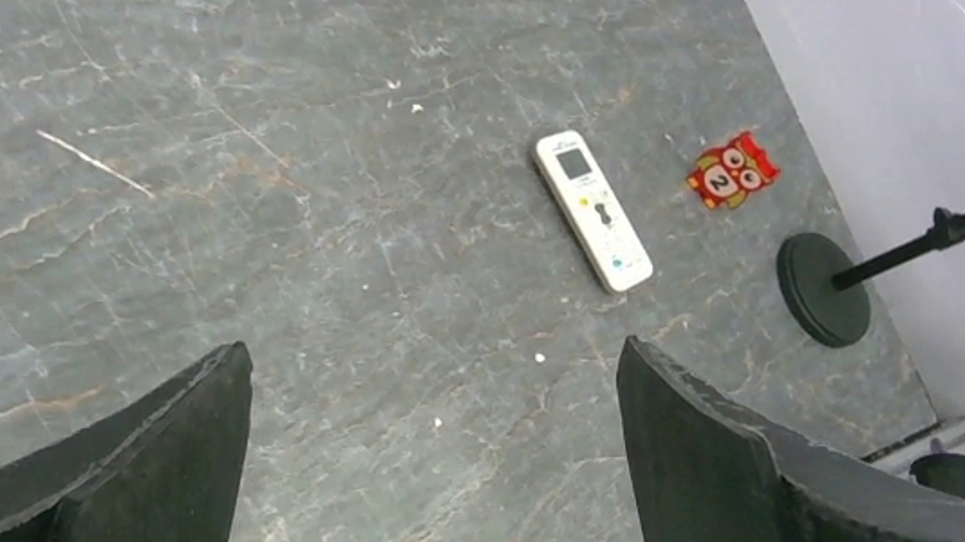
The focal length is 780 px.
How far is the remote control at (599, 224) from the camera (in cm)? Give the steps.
Actual span ≈ 13.2 cm
Edge pixels: (551, 136), (633, 284)
Apparent span = sqrt((633 - 551)^2 + (284 - 136)^2) = 169 px
Depth = focal length * actual span / apparent span = 780 * 13.2 / 169 = 60.9 cm
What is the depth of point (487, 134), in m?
0.602
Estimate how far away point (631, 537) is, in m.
0.526
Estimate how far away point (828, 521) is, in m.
0.072
